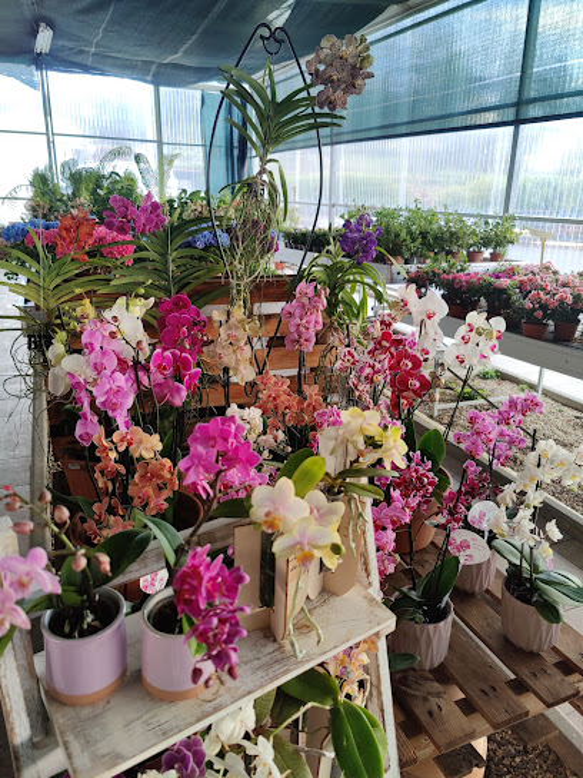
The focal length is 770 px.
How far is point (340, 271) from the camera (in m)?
2.30
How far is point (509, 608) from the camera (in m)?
1.75
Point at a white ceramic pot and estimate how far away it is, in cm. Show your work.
Position in the image: (425, 639)
Opposite edges: (390, 650), (450, 631)
Apparent size = √((450 - 390)² + (650 - 631)²) = 63 px
Actual size ≈ 13.8 cm
Depth = focal length × actual size / apparent size = 770 × 13.8 / 63 = 168.7 cm
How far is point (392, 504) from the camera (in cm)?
161.7
